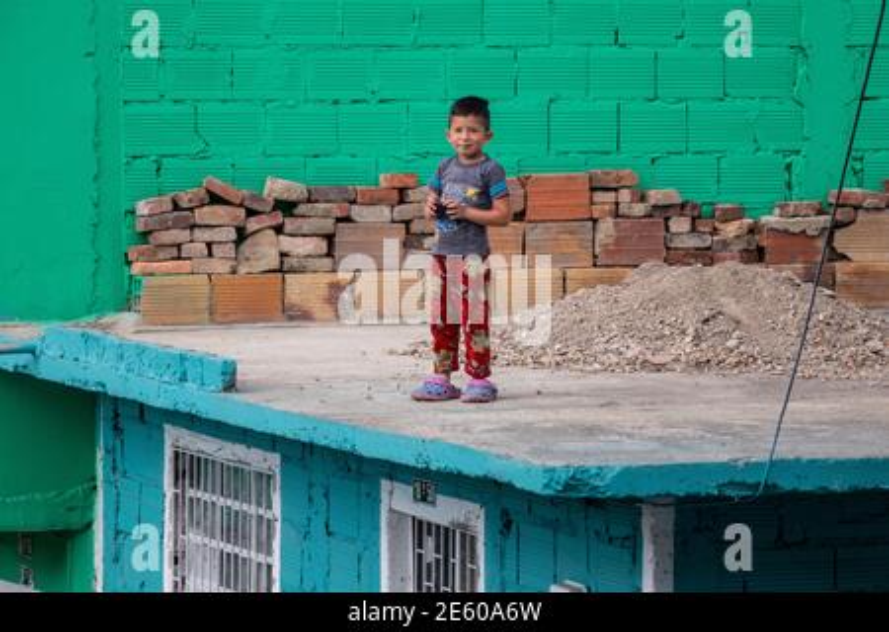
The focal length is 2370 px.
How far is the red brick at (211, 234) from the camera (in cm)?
1572.7
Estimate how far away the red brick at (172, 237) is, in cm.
1573.4
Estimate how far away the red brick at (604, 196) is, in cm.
1631.2
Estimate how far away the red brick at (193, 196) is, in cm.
1574.2
